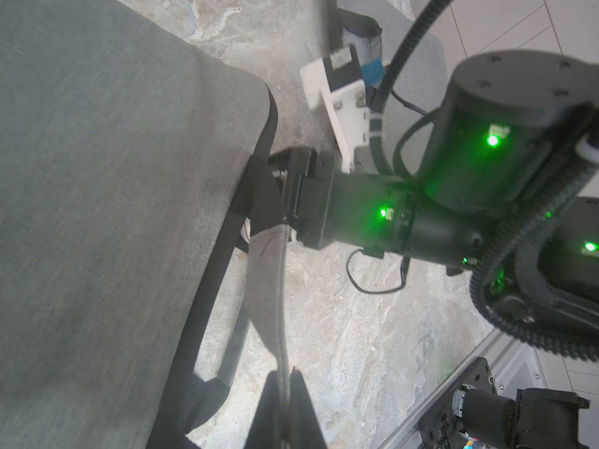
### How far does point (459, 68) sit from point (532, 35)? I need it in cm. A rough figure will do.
59 centimetres

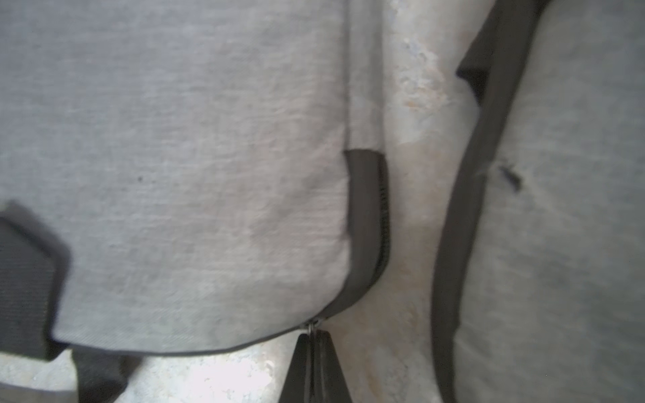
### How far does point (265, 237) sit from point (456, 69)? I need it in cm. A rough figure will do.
10 centimetres

